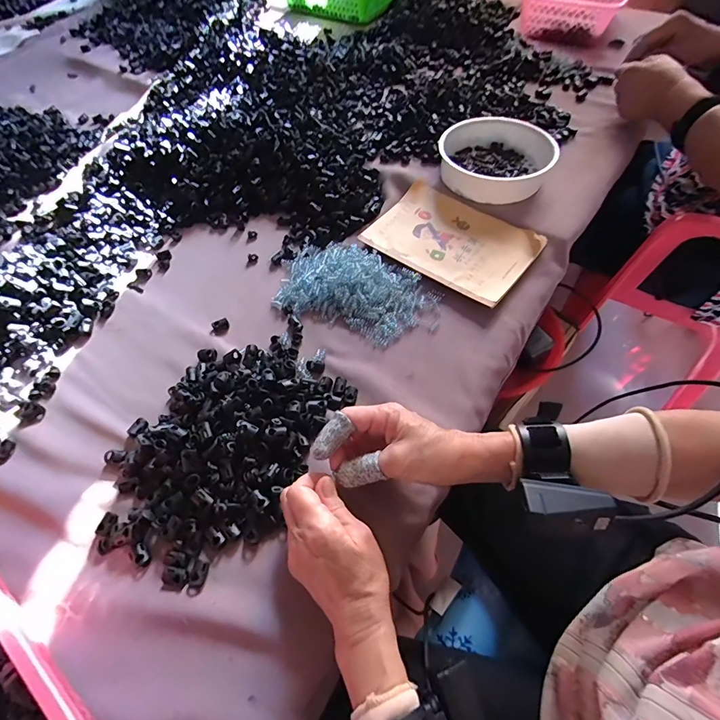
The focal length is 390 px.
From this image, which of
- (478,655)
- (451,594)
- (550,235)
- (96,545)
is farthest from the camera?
(550,235)

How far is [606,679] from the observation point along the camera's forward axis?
0.876 feet

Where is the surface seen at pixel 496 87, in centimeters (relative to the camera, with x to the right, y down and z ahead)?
(25.6, -51.1, 73.2)

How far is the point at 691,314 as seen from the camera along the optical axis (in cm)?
73.0

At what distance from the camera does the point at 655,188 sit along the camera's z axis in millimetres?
749

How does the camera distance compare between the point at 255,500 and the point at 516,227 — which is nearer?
the point at 255,500

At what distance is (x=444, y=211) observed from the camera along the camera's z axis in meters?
0.566

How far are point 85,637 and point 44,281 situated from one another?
40.4cm

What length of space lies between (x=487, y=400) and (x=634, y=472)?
15.0 cm

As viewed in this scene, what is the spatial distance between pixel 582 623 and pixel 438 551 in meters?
0.414

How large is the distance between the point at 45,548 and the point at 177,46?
95.6 centimetres

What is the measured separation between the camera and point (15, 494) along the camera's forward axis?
37.4 cm

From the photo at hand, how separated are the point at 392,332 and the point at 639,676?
351 mm

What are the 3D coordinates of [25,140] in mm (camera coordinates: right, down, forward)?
(-572, -376, 667)

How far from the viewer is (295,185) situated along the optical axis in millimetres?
588

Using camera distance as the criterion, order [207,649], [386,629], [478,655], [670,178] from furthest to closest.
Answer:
[670,178] → [478,655] → [207,649] → [386,629]

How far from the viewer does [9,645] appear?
9.87 inches

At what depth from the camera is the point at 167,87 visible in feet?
2.493

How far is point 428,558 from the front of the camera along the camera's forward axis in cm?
73.4

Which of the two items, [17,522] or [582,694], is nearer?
[582,694]

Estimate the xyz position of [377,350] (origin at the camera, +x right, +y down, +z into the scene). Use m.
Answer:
(0.021, -0.011, 0.453)

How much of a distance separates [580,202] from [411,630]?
0.706m

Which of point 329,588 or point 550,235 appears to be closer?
point 329,588
